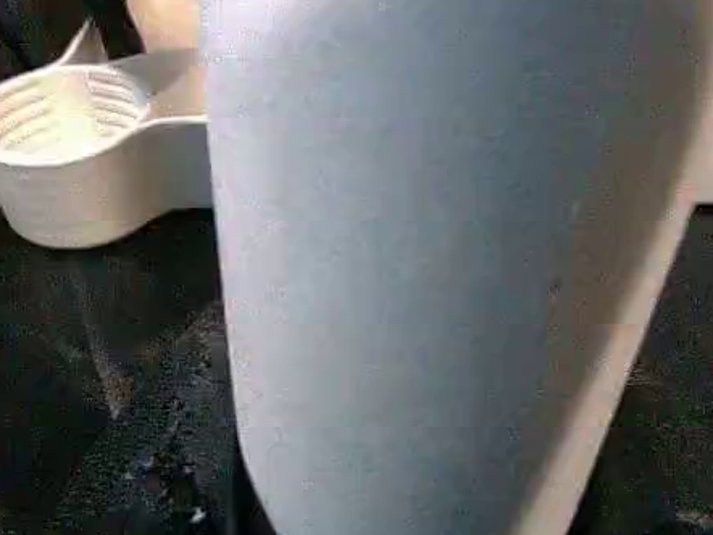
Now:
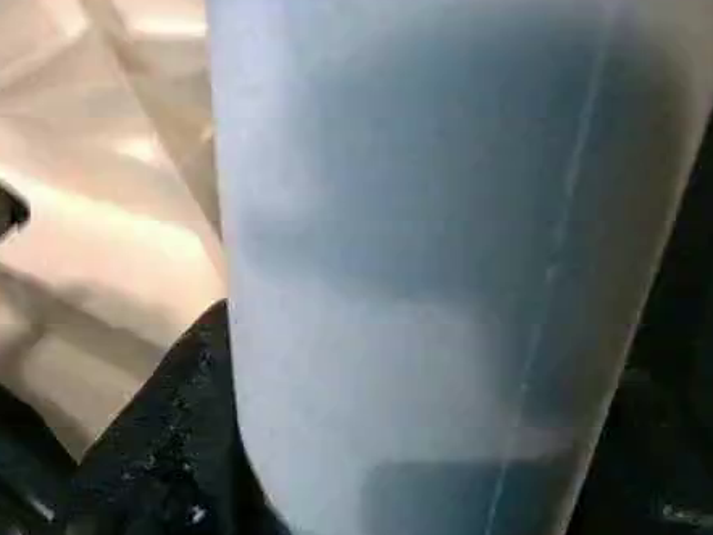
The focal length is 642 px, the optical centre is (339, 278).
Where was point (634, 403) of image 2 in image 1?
on the gripper
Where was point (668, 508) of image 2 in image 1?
on the gripper
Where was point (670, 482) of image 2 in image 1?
on the gripper
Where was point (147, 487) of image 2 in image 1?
on the gripper
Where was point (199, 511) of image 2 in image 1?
on the gripper
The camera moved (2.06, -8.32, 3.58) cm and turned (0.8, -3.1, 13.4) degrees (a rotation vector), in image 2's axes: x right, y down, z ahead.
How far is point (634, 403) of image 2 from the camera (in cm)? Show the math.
Same point in image 1: it moves with the camera, so can't triangulate
Depth by eye ~ 7.3 cm
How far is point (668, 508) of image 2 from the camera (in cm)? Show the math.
Same point in image 1: it moves with the camera, so can't triangulate
Depth by eye ~ 6.4 cm
